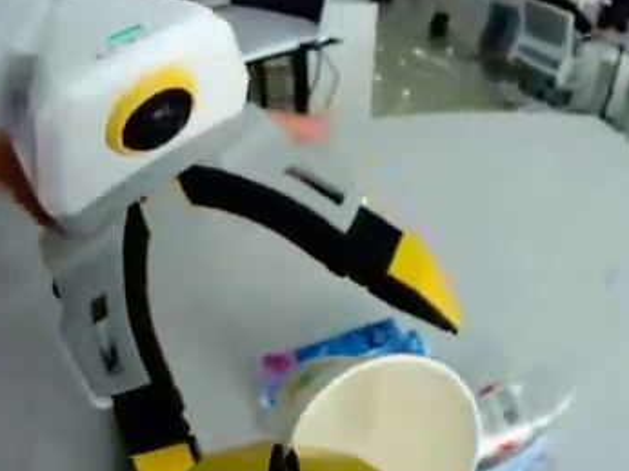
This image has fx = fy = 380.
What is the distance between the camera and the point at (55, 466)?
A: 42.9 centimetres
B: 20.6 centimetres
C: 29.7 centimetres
B
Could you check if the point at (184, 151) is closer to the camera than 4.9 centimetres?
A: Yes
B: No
B
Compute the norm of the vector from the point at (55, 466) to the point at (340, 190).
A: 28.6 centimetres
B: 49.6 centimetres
A
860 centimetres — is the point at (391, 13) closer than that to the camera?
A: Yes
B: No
A
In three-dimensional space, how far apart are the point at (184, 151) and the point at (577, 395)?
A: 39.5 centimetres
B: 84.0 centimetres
A
